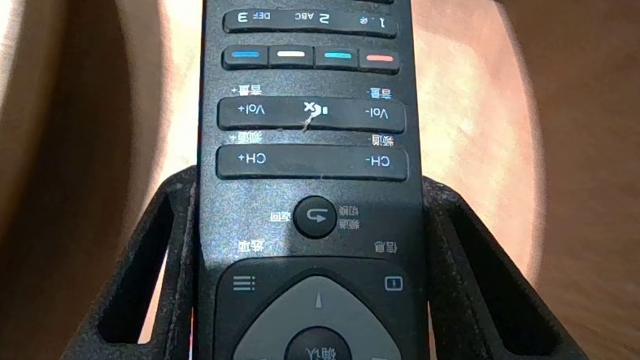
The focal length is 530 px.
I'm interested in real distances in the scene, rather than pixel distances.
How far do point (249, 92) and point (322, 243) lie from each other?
0.032m

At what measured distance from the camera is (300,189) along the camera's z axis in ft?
0.316

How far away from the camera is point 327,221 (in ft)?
0.308

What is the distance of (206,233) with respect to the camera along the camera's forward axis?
0.300 feet

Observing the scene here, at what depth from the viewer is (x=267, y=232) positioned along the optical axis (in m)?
0.093

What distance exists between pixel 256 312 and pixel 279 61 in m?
0.048

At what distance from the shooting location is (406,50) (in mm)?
107

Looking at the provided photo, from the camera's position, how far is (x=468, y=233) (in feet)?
0.316

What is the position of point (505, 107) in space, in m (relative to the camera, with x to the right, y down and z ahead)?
(0.071, -0.028, 0.215)

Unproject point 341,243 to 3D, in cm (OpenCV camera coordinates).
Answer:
(0.3, 1.1, 9.4)

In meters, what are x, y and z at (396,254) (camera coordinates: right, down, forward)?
(0.013, 0.013, 0.094)

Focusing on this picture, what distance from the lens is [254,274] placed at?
9.0 cm

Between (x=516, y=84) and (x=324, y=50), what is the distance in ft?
0.446

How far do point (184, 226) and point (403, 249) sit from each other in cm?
3.9

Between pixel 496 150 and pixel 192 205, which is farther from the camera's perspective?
pixel 496 150

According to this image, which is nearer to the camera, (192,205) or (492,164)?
(192,205)

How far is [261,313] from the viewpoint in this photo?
3.42 inches

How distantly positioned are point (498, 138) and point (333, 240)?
14.0cm

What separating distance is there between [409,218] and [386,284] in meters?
0.013

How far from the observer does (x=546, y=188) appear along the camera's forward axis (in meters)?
0.207
